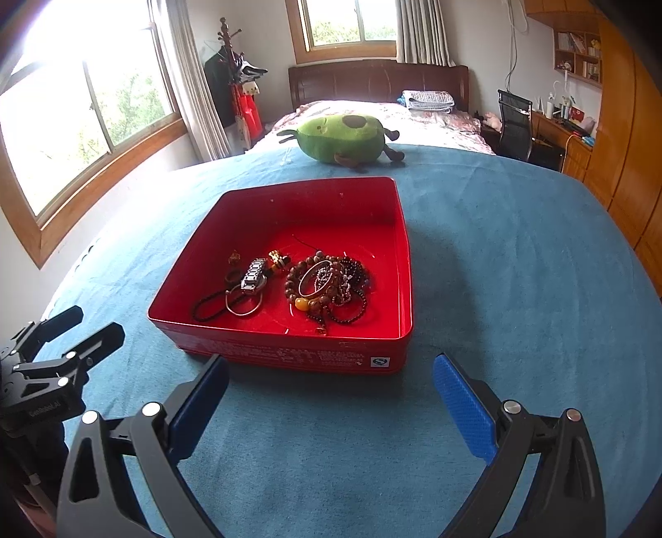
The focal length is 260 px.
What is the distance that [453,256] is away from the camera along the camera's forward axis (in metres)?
0.288

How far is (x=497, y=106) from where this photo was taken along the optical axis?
1.690 meters

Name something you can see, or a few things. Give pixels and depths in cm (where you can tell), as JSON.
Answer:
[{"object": "black cord", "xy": [209, 304]}, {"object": "silver ring bangle", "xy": [244, 302]}, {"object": "green avocado plush toy", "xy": [344, 139], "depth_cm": 42.9}, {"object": "red tin box", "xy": [290, 348], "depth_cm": 18.8}, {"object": "metal watch", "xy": [253, 276], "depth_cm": 27.9}]

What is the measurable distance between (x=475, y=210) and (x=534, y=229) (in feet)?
0.358

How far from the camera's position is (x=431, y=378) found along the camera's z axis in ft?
0.664

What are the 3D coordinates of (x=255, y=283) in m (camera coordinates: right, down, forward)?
(-0.084, 0.001, 0.277)

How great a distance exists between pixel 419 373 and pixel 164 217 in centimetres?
58.3

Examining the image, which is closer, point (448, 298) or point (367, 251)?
point (448, 298)

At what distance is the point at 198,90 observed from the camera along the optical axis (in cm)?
130.8

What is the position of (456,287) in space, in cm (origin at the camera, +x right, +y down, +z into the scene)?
(14.1, 0.5, 26.0)

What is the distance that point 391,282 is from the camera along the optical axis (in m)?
0.276

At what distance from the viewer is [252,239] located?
360mm

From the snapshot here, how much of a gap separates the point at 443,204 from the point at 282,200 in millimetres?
245

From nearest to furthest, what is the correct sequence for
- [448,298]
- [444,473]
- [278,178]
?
1. [444,473]
2. [448,298]
3. [278,178]

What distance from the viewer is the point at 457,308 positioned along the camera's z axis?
24.3cm

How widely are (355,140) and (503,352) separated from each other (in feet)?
1.388

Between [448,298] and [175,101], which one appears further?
[175,101]

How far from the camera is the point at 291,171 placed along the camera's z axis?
1.619 ft
